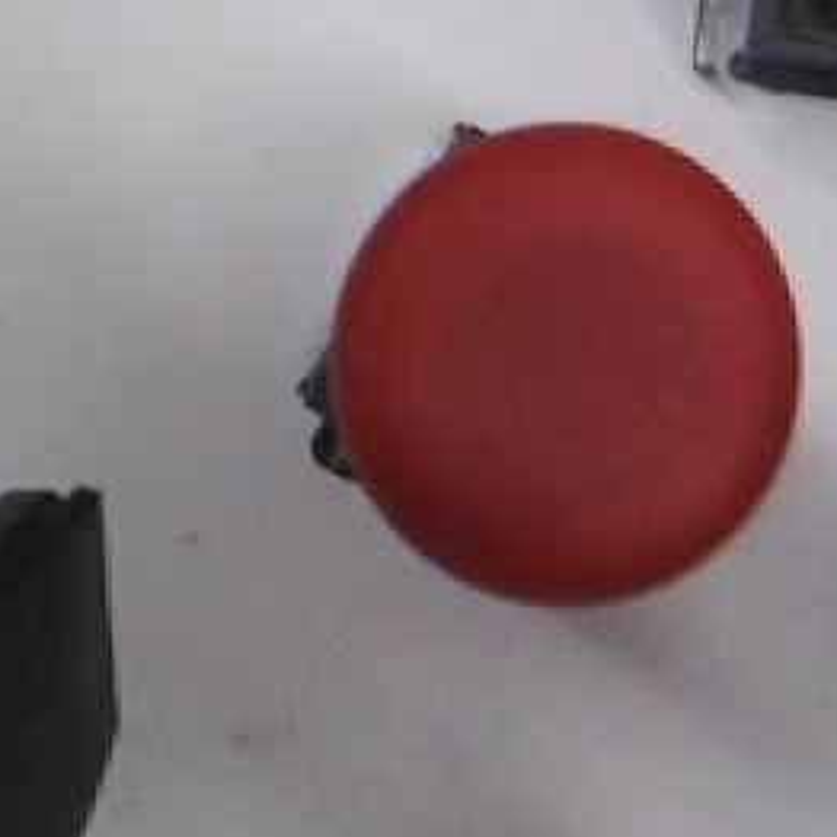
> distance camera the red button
Around 12.5 centimeters.
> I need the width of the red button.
Around 3.8 centimeters.
